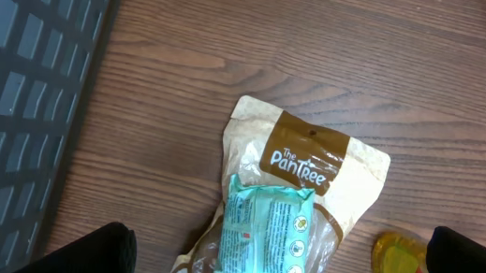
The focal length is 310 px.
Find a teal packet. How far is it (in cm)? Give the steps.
Position in the image: (259, 269)
Endpoints: (221, 237), (307, 248)
Apparent span = √((307 - 221)² + (248 - 237)²) = 87 px
Real span ≈ 7.0 cm
Distance from the camera = focal length × real span / apparent span = 310 × 7.0 / 87 = 24.9 cm
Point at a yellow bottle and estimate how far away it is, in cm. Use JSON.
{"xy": [399, 264], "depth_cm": 25.5}
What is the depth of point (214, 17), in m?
0.309
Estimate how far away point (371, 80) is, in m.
0.316
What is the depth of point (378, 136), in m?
0.313
